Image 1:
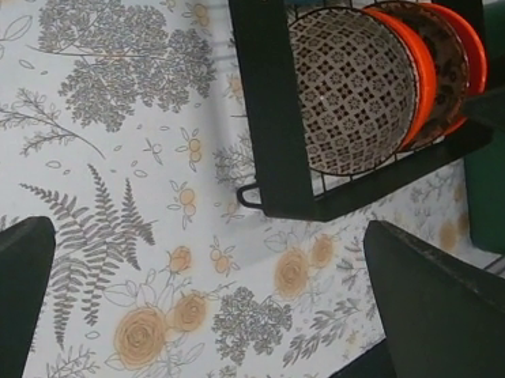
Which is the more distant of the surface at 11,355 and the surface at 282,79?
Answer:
surface at 282,79
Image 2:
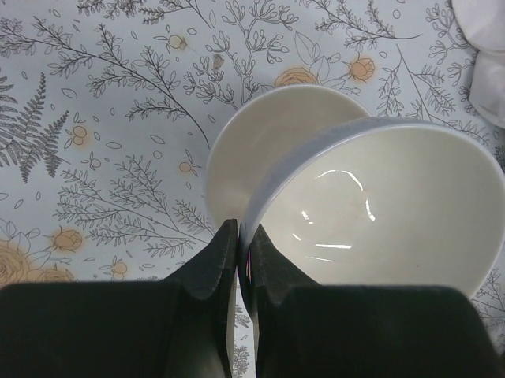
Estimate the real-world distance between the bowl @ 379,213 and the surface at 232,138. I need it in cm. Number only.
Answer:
10.1
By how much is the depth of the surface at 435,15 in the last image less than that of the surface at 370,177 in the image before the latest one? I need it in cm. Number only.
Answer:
20.4
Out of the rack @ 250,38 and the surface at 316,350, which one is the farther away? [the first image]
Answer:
surface at 316,350
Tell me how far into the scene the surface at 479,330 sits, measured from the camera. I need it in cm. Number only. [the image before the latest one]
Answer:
9.0
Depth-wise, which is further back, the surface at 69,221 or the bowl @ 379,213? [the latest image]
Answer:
surface at 69,221
